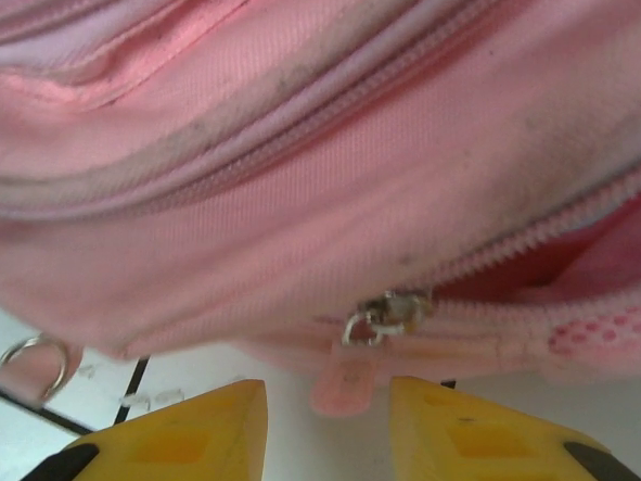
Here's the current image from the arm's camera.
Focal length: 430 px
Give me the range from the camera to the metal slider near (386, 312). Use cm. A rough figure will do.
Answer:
About 8 cm.
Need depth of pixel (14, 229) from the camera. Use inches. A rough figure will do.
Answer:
About 3 in.
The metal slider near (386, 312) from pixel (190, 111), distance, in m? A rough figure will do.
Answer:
About 0.05 m.
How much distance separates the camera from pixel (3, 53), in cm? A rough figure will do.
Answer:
About 7 cm.
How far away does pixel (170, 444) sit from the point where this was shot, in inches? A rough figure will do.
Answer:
About 3 in.
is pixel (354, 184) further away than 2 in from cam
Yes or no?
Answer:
Yes.
